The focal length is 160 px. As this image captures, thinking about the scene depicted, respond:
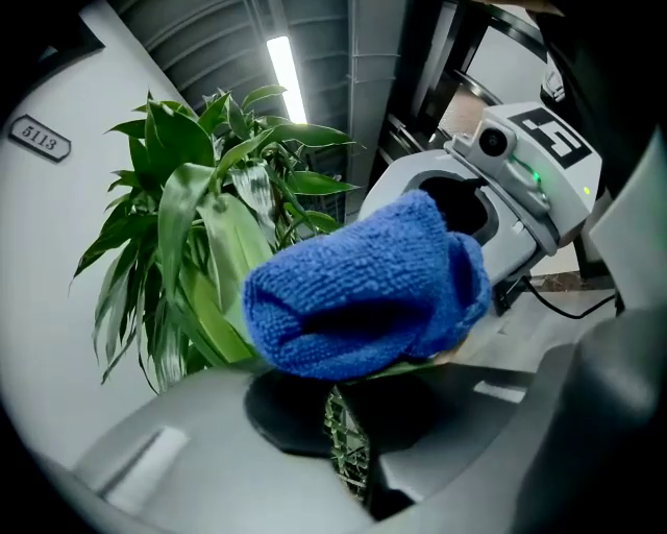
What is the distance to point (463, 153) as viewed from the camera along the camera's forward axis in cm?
9.8

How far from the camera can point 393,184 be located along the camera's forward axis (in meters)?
0.103

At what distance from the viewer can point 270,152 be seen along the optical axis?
0.853 feet

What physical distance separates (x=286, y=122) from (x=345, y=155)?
306.4 centimetres

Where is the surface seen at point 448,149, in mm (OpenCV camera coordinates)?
(102, -100, 102)

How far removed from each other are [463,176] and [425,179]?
0.113ft

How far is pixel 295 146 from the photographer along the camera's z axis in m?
2.053

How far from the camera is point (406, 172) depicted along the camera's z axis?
0.104 m

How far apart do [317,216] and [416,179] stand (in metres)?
0.318

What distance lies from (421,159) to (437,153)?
0.76 inches

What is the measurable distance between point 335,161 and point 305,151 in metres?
0.700

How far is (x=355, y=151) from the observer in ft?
7.802

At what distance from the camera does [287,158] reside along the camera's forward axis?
27.4 centimetres

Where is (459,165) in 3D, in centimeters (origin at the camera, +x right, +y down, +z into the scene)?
(10.6, -8.3, 9.8)

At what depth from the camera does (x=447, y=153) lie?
103 mm

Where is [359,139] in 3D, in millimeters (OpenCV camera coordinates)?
(417, -1995, 2121)

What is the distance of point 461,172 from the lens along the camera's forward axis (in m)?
0.096
